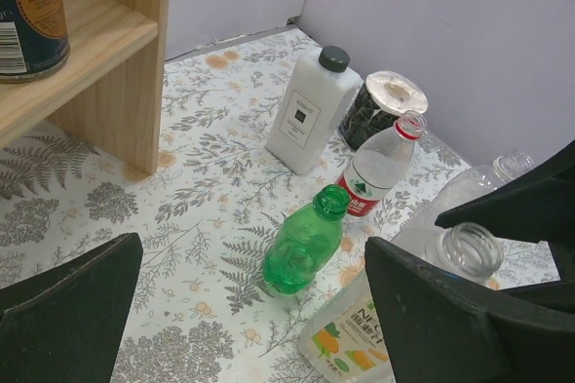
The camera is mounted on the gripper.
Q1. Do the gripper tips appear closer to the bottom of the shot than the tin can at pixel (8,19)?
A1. Yes.

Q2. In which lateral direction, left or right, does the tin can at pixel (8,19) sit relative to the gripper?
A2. Left.

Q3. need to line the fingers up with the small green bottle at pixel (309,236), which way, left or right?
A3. Right.

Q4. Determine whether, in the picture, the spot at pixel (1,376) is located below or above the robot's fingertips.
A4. Below.

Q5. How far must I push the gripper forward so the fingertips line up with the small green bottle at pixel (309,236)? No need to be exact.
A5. 12 cm.

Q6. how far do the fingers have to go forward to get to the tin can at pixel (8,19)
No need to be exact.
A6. 14 cm.

